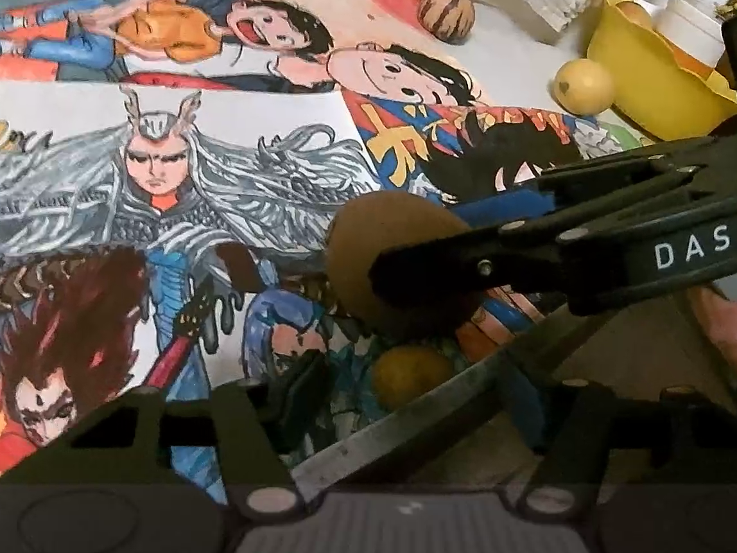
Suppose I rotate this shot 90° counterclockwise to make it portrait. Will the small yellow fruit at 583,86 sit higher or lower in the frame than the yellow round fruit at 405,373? Higher.
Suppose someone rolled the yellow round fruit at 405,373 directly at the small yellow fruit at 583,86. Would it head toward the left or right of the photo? Right.
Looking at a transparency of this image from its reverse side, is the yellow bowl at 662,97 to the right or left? Left.
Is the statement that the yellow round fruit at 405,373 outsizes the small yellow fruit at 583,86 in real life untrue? Yes.
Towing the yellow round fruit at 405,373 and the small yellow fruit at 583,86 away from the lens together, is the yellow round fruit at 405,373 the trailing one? Yes.
